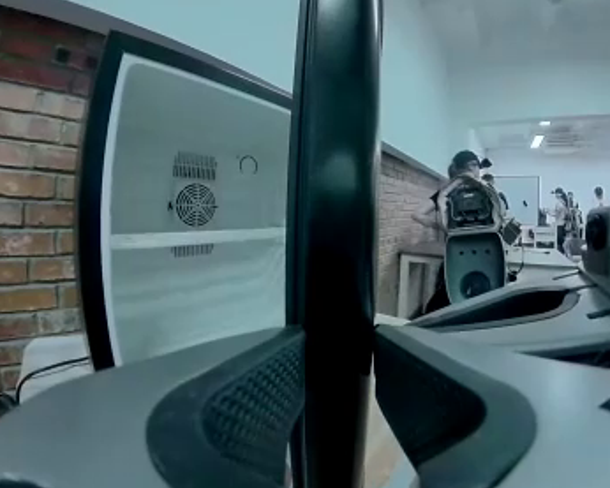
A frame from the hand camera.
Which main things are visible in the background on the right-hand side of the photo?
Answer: People, tables, a brick wall and a ceiling light
Out of the fridge door at <344, 145> and pixel <552, 22>, which one is the farther away? Reply in plain English.
Answer: Between the fridge door at <344, 145> and pixel <552, 22>, the object deeper in the scene is pixel <552, 22>.
Is pixel <122, 148> located more distant from the camera compared to pixel <97, 203>? Reply YES or NO.
Answer: YES.
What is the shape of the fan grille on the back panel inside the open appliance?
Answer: Circular
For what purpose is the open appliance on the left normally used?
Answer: Keeping food and drinks cold
